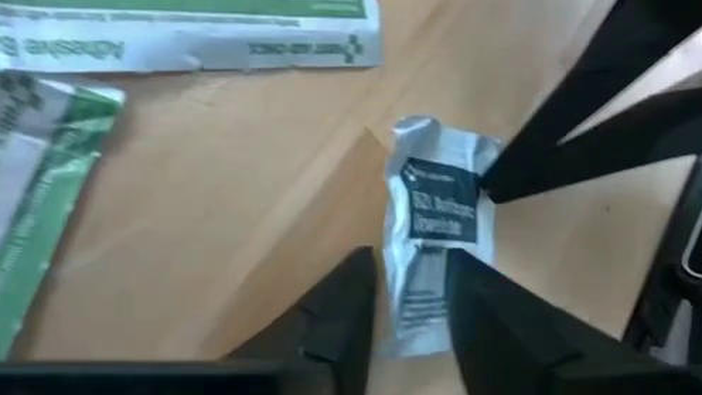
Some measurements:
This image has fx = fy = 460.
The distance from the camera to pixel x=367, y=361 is 3.9 in.
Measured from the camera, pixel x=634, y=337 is 6.6 in away.
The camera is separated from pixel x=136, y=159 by 3.3 in.
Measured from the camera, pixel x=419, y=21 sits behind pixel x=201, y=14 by 1.1 in.
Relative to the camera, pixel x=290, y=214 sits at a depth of 3.9 in.
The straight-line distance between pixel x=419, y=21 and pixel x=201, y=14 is 2.1 in.
